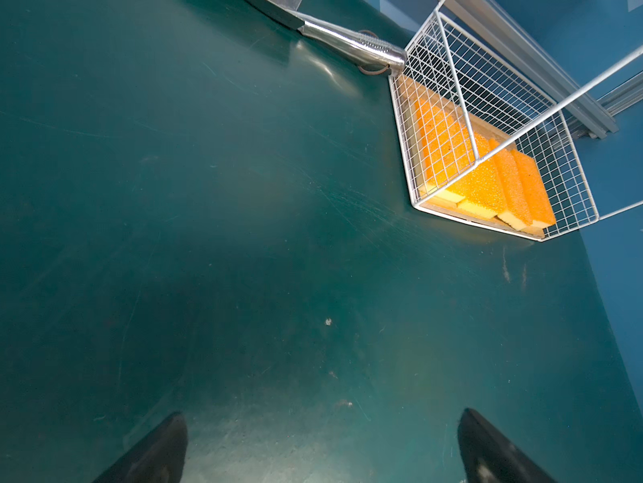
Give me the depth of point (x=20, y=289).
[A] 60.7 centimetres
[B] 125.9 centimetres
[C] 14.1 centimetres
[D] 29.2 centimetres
C
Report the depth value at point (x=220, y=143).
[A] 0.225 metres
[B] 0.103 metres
A
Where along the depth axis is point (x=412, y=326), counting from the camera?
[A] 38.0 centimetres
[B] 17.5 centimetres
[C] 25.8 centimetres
C
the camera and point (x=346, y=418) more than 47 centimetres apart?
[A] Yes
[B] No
B
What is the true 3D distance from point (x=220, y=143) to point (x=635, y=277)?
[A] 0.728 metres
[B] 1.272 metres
A
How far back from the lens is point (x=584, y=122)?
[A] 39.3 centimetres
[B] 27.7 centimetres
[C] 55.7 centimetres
C
